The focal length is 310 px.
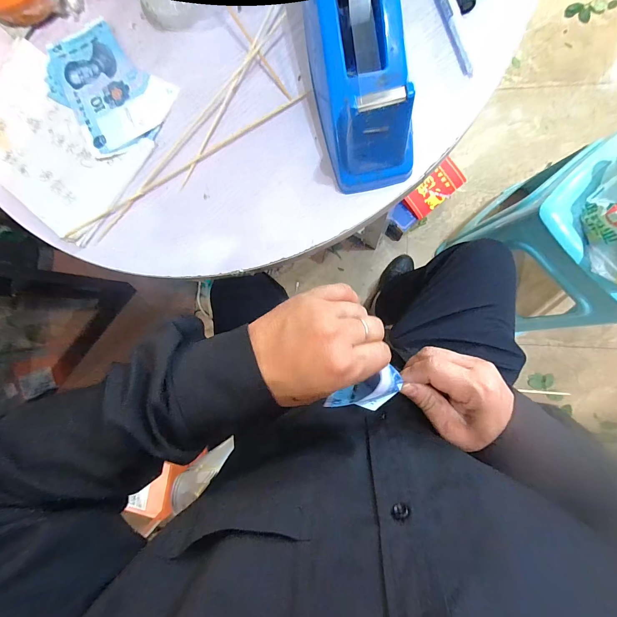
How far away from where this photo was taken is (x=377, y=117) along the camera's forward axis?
0.210m

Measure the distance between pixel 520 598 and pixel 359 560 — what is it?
8.1 centimetres

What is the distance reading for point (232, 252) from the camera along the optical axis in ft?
1.043

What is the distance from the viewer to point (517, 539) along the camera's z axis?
0.185 metres

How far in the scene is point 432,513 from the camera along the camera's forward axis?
0.200 m

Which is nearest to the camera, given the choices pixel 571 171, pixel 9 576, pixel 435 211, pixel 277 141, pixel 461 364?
pixel 9 576

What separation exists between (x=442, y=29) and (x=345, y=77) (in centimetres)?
13.4

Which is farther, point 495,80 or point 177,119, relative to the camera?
point 177,119

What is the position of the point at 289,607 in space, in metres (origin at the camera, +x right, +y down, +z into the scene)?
(-0.010, 0.154, 0.160)

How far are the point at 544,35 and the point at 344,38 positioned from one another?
1.162 m

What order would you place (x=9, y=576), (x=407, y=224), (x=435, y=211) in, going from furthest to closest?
(x=435, y=211), (x=407, y=224), (x=9, y=576)

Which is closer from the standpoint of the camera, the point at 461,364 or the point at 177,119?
the point at 461,364

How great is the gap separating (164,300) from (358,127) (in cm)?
91.7

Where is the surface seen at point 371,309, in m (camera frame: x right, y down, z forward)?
(0.184, 0.003, 0.913)

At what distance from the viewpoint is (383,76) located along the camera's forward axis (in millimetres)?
239

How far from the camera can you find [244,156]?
0.315m

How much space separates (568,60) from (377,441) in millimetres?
1296

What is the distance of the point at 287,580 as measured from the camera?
0.171 meters

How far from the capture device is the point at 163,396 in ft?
0.695

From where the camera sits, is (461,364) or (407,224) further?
(407,224)

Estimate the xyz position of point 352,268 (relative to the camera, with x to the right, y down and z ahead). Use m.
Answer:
(0.142, -0.129, 1.003)

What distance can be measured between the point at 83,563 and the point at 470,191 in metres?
1.125

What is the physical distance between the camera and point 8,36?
363 mm
